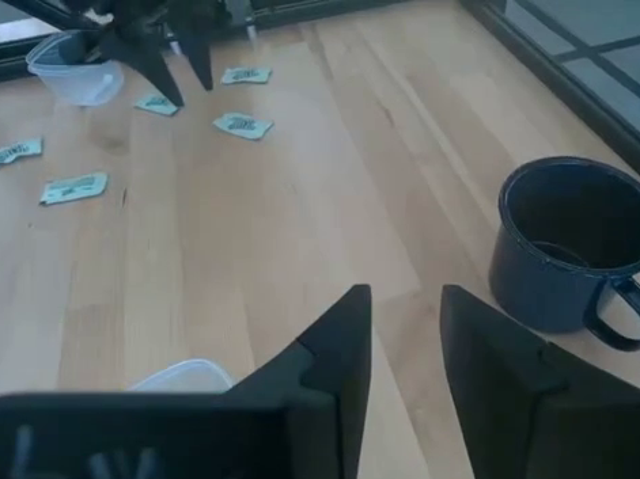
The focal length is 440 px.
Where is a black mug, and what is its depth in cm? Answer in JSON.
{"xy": [584, 223], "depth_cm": 33.4}
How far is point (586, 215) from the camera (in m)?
0.331
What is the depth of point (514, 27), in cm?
57.7
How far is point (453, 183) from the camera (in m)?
0.425
